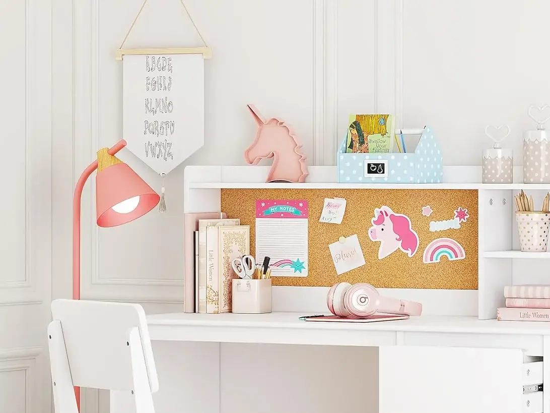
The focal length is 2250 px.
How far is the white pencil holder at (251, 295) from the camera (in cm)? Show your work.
Opposite edges: (231, 296), (272, 295)
Actual span parallel to the image plane: about 11.5 cm
Span in pixels = sqrt((272 - 231)^2 + (296 - 295)^2) = 41 px
Distance from the camera = focal length * actual span / span in pixels = 2250 * 11.5 / 41 = 631.1 cm
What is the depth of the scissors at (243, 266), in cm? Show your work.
Opposite edges: (231, 266), (256, 266)
Actual span parallel to the image plane: about 7.0 cm
Span in pixels = 256 - 231 = 25 px
Distance from the camera = focal length * actual span / span in pixels = 2250 * 7.0 / 25 = 630.0 cm
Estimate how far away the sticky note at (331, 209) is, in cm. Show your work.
Opposite edges: (319, 221), (345, 199)
Actual span parallel to the image plane: about 9.8 cm
Span in pixels = sqrt((345 - 319)^2 + (221 - 199)^2) = 34 px
Distance from the camera = focal length * actual span / span in pixels = 2250 * 9.8 / 34 = 648.5 cm
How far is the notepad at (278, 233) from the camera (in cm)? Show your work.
Opposite edges: (281, 199), (281, 276)
Actual span parallel to the image plane: about 22.5 cm
Span in pixels = 276 - 199 = 77 px
Distance from the camera = focal length * actual span / span in pixels = 2250 * 22.5 / 77 = 657.5 cm
